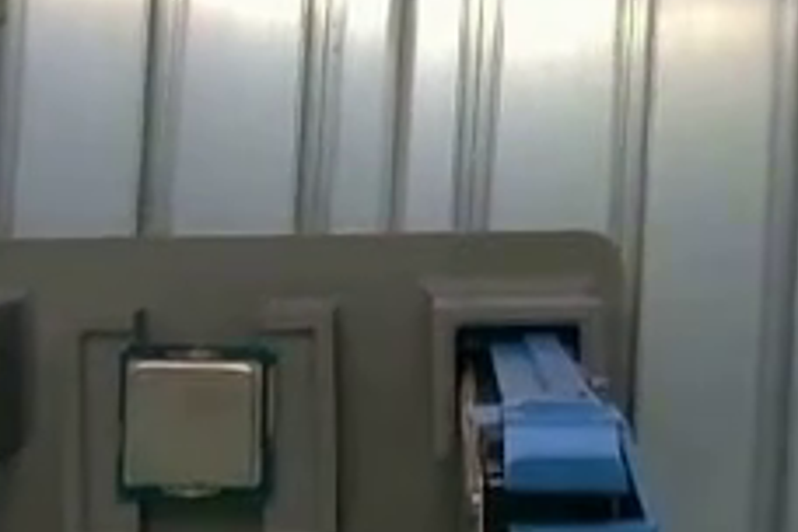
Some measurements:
The width across the small square silver chip works out to 3 cm.
Looking through the camera, the small square silver chip is about 33 cm away.
